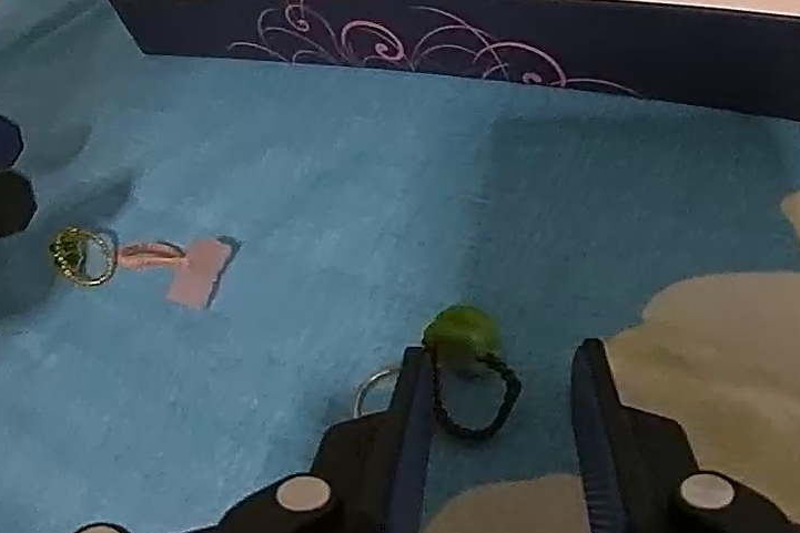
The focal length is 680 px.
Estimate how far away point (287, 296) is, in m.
0.16
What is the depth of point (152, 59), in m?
0.26
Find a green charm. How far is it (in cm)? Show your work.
Location: (464, 335)
Edge pixels: (439, 313), (487, 360)
Size in the image = √((487 - 439)² + (360 - 313)²) = 67 px
Real size ≈ 1.3 cm
Depth = focal length × real size / size in the image = 680 × 1.3 / 67 = 13.2 cm
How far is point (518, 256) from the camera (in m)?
0.15
